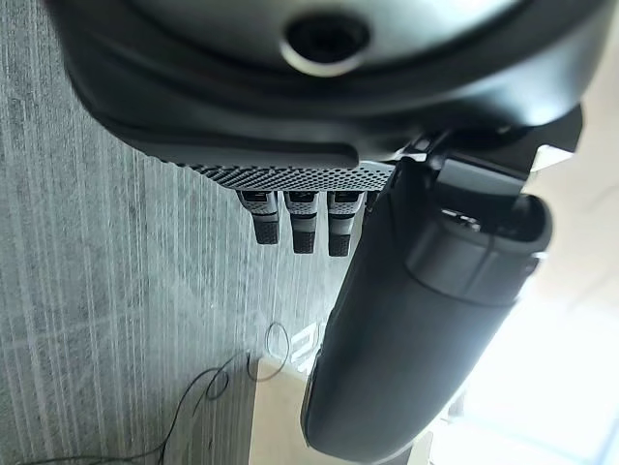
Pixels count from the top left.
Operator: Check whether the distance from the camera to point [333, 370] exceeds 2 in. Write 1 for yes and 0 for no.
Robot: 1
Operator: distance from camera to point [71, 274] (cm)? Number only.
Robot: 62.4
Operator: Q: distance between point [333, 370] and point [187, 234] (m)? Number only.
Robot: 0.849
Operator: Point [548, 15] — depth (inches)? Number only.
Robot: 1.7
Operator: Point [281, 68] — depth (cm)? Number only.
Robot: 4.6
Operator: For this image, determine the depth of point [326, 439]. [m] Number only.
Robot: 0.095
